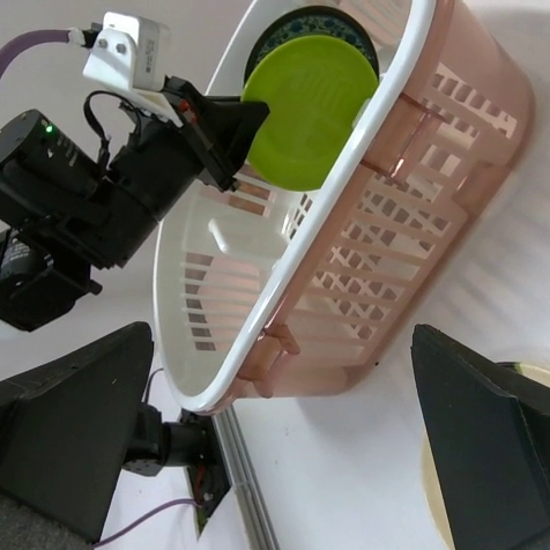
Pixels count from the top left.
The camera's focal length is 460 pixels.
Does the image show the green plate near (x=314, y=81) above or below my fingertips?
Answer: Above.
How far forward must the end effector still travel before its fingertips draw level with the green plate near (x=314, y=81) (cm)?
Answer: 33.6 cm.
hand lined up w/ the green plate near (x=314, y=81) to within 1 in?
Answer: No.
